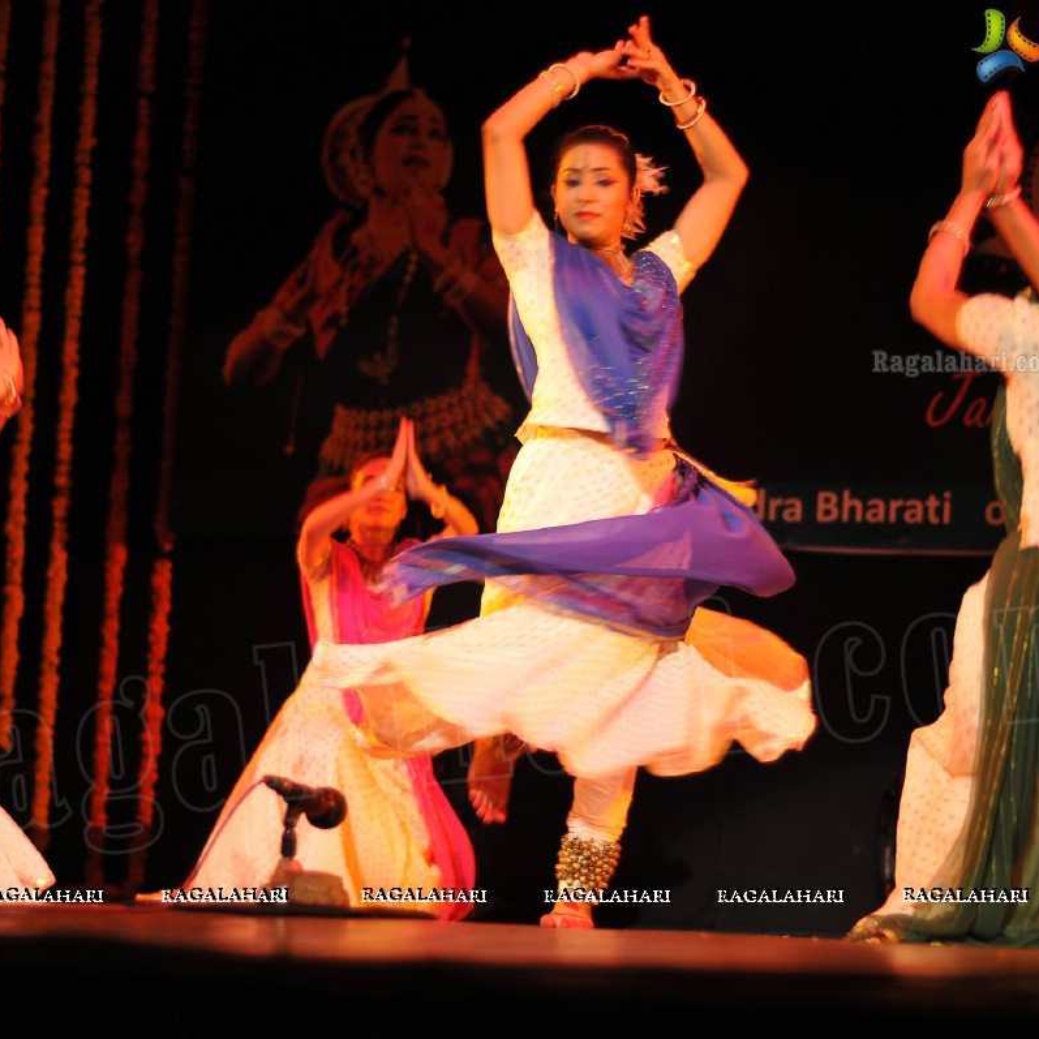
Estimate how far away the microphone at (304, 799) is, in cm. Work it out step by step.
Opposite edges: (261, 781), (346, 800)
Real size across the line of sight: about 21.6 cm
Apparent size = sqrt((346 - 261)^2 + (800 - 781)^2) = 87 px
Focal length: about 3780 px
Distance = focal length * real size / apparent size = 3780 * 21.6 / 87 = 938.5 cm
